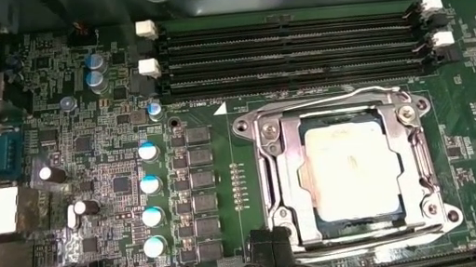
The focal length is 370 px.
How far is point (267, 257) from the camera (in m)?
0.13
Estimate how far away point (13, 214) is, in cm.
13.5
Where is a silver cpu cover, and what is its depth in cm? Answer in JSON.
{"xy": [347, 179], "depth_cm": 16.9}
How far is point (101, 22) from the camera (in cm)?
19.1
